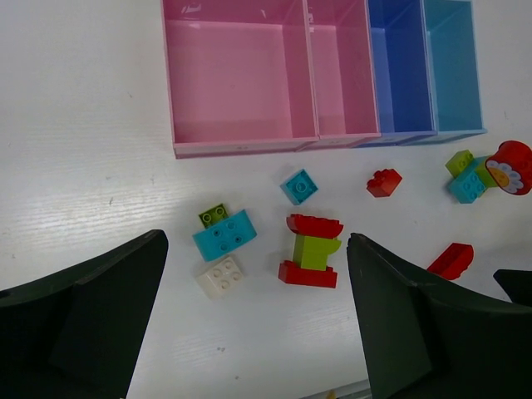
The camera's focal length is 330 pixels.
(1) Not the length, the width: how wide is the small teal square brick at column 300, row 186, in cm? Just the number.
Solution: 3.7
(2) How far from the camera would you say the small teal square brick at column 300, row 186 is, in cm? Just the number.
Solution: 40.3
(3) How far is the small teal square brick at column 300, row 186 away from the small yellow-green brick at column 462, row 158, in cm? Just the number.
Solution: 24.2
